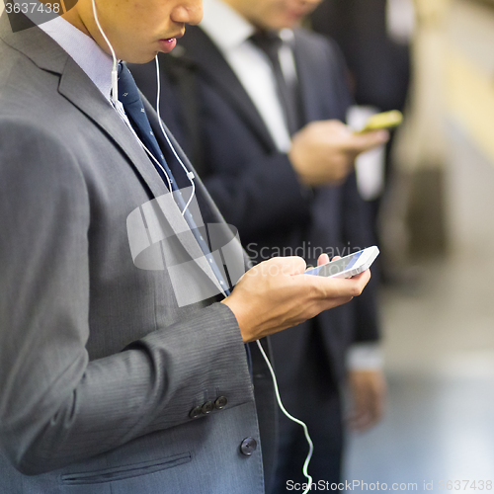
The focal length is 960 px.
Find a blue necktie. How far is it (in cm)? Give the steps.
Pixel: (152, 145)
Endpoints: (119, 66), (227, 293)
Size in the image = √((227 − 119)² + (293 − 66)²) = 251 px
True size ≈ 33.2 cm
Distance = focal length × true size / size in the image = 960 × 33.2 / 251 = 127.0 cm
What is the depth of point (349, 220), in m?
1.946
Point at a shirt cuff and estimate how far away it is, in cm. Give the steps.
Pixel: (365, 357)
Endpoints: (346, 359), (381, 355)
Size in the image = √((381 − 346)² + (359 − 355)²) = 35 px
True size ≈ 7.5 cm
Distance = focal length × true size / size in the image = 960 × 7.5 / 35 = 205.7 cm
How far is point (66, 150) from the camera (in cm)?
111.5
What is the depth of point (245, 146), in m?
1.786
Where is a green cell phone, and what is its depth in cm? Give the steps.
Pixel: (382, 122)
Endpoints: (355, 131), (402, 115)
Size in the image = √((402 − 355)² + (131 − 115)²) = 50 px
True size ≈ 9.3 cm
Distance = focal length × true size / size in the image = 960 × 9.3 / 50 = 178.6 cm
